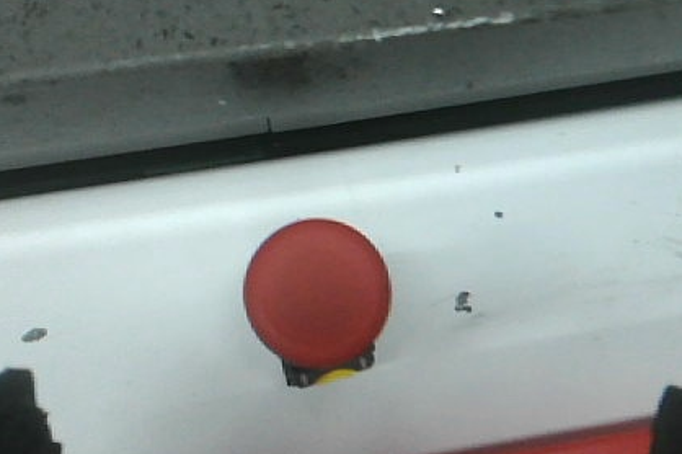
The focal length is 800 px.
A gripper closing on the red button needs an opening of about 39 mm.
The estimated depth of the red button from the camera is 209 mm.
